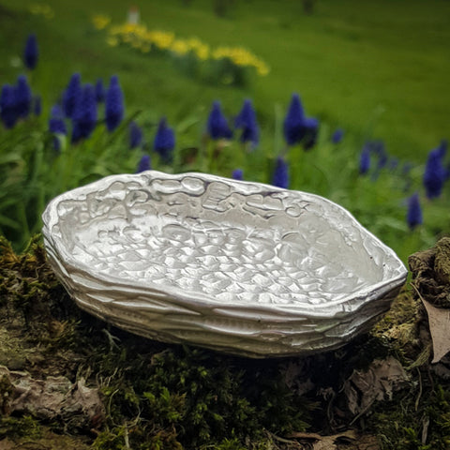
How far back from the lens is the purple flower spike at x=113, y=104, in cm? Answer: The camera is 55.3 cm from the purple flower spike at x=113, y=104.
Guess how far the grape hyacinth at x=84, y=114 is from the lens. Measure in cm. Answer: Approximately 52.6 cm.
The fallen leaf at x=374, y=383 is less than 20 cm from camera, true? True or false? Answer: False
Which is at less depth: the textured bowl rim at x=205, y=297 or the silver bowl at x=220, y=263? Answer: The textured bowl rim is nearer the lens.
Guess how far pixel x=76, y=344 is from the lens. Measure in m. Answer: Roughly 0.340 m from the viewpoint.
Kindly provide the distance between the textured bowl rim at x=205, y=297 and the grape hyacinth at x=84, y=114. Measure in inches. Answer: About 9.9 in.
